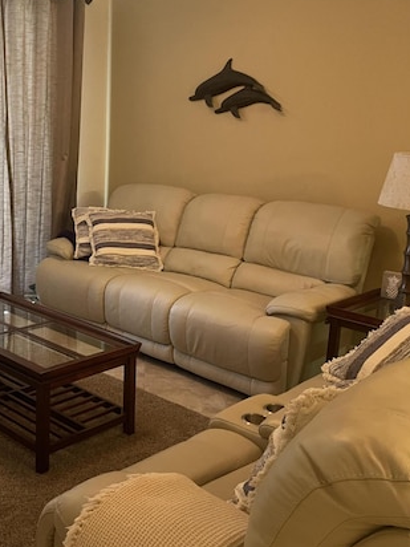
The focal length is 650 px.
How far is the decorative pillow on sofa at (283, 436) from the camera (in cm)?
146.7
